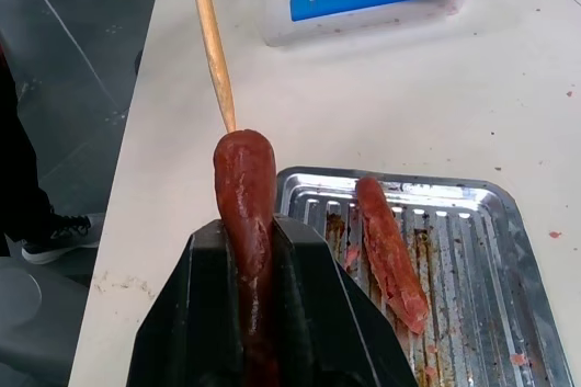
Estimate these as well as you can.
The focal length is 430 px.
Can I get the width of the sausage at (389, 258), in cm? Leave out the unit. 1.9
